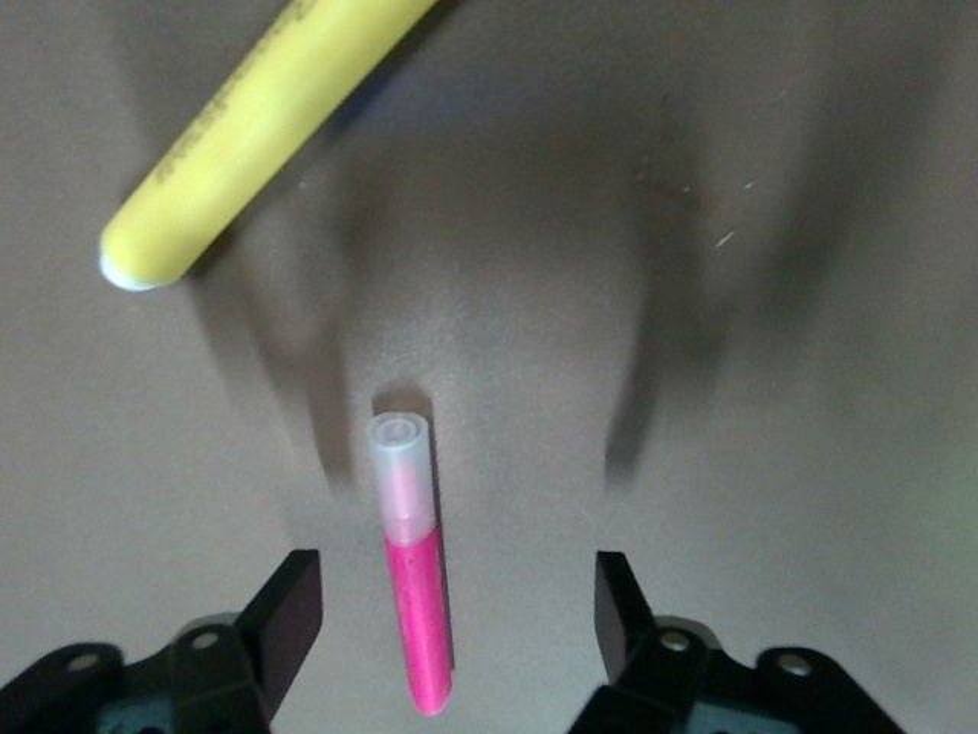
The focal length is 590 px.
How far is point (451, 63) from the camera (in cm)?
10.7
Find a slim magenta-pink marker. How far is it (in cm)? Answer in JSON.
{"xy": [399, 435], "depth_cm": 14.6}
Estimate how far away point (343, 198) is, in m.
0.121
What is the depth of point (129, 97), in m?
0.109
